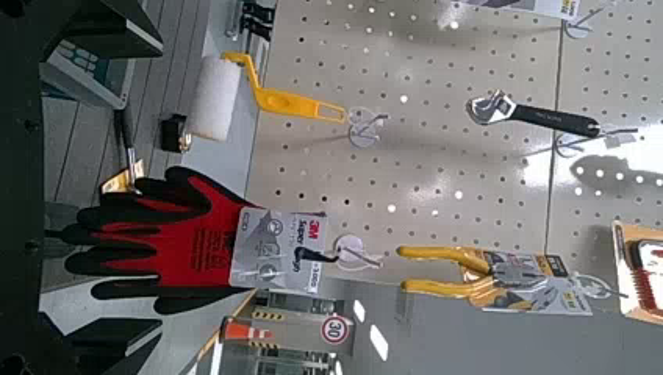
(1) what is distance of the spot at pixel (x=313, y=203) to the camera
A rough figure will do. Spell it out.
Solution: Forty-two centimetres.
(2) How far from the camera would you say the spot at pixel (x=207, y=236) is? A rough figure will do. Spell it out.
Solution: Thirty-one centimetres.
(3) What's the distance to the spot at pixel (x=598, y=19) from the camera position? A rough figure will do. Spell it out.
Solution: Forty-eight centimetres.
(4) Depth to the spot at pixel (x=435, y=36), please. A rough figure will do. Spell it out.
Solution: Forty-six centimetres.
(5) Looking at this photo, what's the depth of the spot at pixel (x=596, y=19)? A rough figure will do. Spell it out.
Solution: Forty-eight centimetres.
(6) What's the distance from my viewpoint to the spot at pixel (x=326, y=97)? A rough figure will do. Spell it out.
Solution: Forty-four centimetres.
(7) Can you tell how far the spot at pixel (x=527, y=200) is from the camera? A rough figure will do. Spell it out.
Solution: Forty-five centimetres.
